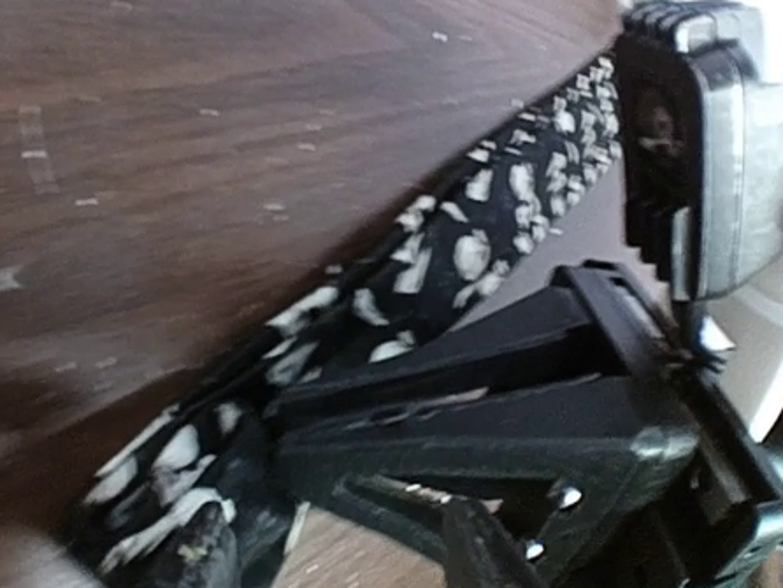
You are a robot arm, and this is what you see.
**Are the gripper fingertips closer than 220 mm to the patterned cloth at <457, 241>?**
Yes.

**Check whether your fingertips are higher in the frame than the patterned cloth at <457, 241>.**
No.

